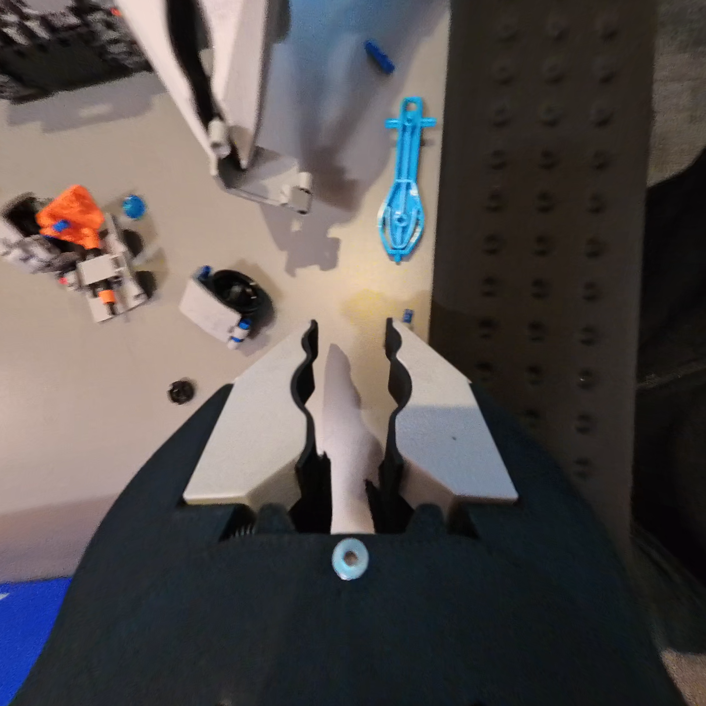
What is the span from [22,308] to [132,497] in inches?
10.34

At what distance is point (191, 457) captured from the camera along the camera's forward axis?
7.0cm

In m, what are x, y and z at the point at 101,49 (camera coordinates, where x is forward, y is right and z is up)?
(0.188, -0.159, 0.192)

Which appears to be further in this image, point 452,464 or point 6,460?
point 6,460

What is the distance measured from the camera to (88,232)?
0.199 m

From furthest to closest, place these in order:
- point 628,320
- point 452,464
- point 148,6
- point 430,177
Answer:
point 430,177 > point 628,320 > point 148,6 > point 452,464

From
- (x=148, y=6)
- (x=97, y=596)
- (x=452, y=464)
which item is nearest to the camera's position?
(x=97, y=596)

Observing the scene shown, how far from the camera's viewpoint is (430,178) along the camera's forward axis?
0.581ft

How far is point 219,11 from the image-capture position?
9.6 cm

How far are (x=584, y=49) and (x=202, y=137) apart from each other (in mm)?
188

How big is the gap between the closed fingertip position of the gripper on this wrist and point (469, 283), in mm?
64

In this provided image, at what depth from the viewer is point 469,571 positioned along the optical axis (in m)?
0.047

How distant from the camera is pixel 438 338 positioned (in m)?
0.162

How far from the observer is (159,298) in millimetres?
203

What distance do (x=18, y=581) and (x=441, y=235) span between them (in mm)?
376

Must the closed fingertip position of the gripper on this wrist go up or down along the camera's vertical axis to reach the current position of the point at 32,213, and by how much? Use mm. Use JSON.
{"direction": "up", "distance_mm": 76}

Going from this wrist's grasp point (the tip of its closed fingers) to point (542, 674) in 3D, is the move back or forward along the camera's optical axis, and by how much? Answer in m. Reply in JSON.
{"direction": "back", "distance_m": 0.114}

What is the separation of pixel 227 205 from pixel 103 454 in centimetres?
19.2

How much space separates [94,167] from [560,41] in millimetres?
298

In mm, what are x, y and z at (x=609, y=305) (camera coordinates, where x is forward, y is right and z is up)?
(143, 124, 23)

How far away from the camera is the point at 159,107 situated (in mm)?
207

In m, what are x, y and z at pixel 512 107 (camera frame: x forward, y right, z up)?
(0.151, 0.081, 0.125)

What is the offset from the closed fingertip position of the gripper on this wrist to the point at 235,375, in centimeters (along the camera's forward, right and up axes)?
(4.2, -7.7, -3.0)

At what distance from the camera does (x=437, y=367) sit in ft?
0.328

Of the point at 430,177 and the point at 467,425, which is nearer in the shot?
the point at 467,425

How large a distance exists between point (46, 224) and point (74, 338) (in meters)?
0.076

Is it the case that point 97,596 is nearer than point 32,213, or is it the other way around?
point 97,596
